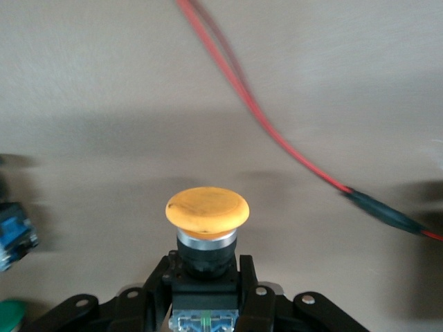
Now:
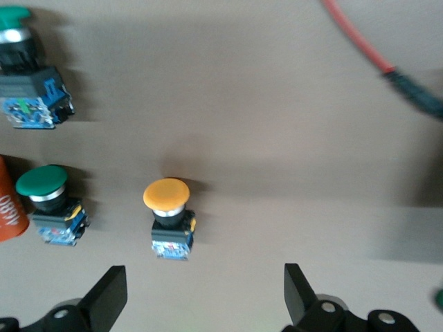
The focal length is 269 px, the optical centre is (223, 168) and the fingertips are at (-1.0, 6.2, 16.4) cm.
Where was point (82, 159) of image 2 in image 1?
[43, 290]
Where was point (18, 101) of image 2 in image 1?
out of view
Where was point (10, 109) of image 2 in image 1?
out of view
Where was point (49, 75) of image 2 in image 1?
[11, 213]
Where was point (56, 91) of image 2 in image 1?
[17, 228]
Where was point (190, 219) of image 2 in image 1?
out of view
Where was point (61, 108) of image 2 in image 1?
[20, 245]
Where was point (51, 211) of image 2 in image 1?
out of view
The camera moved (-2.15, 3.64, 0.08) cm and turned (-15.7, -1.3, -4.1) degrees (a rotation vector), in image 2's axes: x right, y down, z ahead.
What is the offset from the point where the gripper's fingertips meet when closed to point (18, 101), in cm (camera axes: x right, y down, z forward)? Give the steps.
Same point in image 1: out of view, so can't triangulate
Depth ≈ 18.7 cm
Right of the camera ≈ -14.5 cm
Down from the camera ≈ -4.8 cm
From the fingertips = (right, down, depth) − fingertips = (-14.5, -4.8, 18.7) − (-1.0, 6.2, 16.4) = (-13.5, -11.0, 2.3) cm
Is that point where the fingertips would close? no
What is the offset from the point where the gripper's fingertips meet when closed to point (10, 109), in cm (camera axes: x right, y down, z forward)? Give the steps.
Same point in image 1: out of view, so can't triangulate
Depth ≈ 19.1 cm
Right of the camera ≈ -15.3 cm
Down from the camera ≈ -4.3 cm
From the fingertips = (right, down, depth) − fingertips = (-15.3, -4.3, 19.1) − (-1.0, 6.2, 16.4) = (-14.3, -10.5, 2.7) cm
Is that point where the fingertips would close? no
